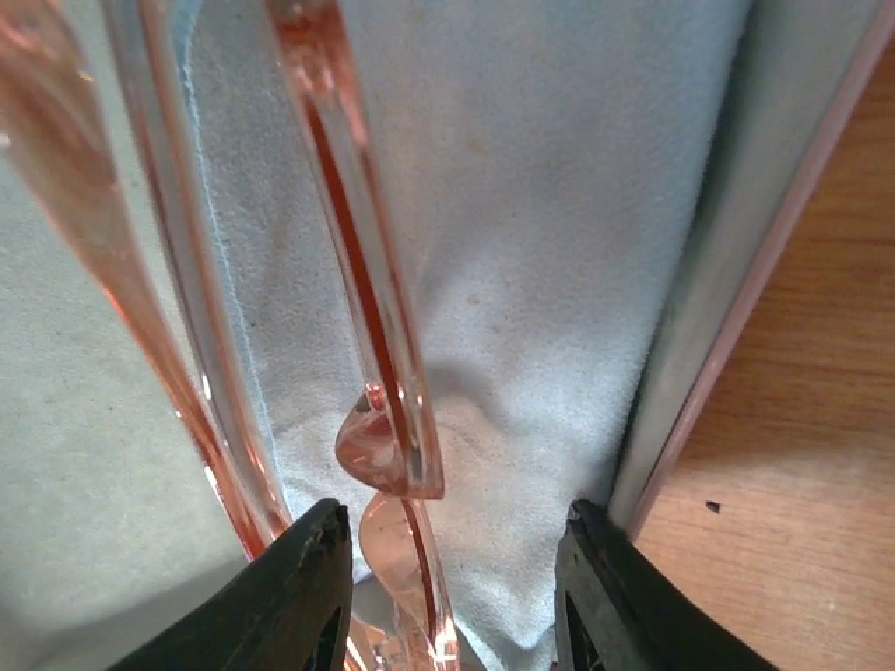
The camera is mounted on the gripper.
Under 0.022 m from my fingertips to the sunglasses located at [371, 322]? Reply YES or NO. NO
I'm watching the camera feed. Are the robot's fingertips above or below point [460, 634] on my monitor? above
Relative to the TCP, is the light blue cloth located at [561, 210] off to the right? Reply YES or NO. YES
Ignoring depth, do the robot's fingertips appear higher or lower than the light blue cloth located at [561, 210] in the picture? lower
